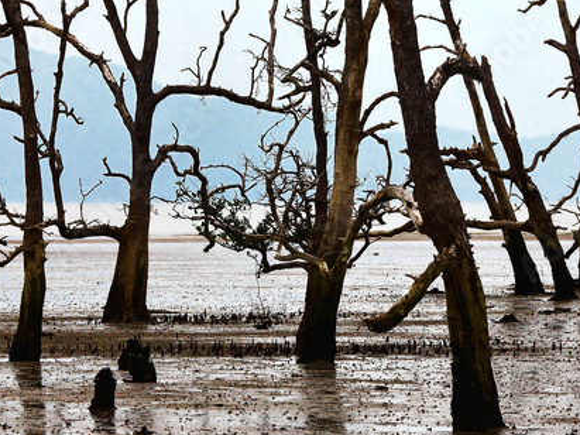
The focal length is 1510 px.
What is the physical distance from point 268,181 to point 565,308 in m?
12.5

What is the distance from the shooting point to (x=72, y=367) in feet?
67.6

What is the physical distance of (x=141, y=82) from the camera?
28892 millimetres

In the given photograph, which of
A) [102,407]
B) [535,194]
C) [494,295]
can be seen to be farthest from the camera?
[494,295]

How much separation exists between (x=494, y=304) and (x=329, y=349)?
587 inches

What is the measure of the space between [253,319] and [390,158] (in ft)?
38.0

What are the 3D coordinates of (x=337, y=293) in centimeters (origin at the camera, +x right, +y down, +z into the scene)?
(66, 104, 2087)

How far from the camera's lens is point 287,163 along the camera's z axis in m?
30.9

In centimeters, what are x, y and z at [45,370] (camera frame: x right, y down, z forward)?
(-314, 198, 2016)

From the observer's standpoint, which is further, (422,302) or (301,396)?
(422,302)

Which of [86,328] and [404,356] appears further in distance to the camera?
[86,328]

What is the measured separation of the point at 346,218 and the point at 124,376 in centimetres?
388

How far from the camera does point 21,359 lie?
2114 cm

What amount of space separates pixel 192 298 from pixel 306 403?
25.7 meters

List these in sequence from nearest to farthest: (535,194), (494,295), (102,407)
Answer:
(102,407), (535,194), (494,295)

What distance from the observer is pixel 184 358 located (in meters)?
21.9

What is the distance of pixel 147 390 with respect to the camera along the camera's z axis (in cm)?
1759

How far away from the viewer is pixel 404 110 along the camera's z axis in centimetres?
1333

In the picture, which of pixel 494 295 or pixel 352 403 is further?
pixel 494 295

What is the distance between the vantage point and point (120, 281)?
29.7 metres

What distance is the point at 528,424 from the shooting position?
1406cm

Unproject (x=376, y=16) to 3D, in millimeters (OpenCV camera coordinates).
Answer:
(888, -2086, 15642)

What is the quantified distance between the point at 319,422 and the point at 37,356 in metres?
7.63
